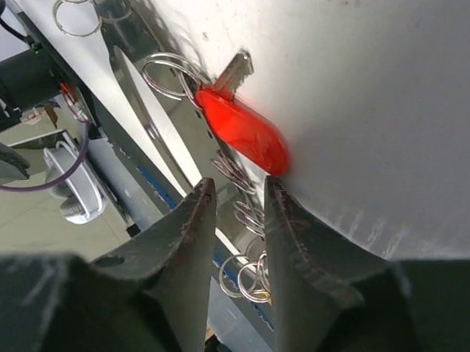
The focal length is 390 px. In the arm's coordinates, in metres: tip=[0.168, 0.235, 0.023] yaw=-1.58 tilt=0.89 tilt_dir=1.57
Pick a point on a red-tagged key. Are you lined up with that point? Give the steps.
Red-tagged key: at (241, 128)
Spot straight below the gripper: (257, 172)
Offset right in the image ≈ -0.007 m
Offset up in the image ≈ 0.021 m
Image right, in the arm's axes = (cos(yaw), sin(yaw)) = (cos(-1.58), sin(-1.58)) = (-0.009, -1.000)
Image up, in the arm's axes = (-sin(yaw), cos(yaw)) = (1.000, -0.009)
Move = offset right × image right + offset up × image up = -0.007 × (-0.009, -1.000) + 0.021 × (1.000, -0.009) = (0.021, 0.007) m
New position = tip + move = (0.168, 0.235) + (0.021, 0.007) = (0.189, 0.242) m
Length of the move = √(0.021² + 0.007²) = 0.022 m
Lined up (within 0.02 m)? 0.022 ≥ 0.02, so no
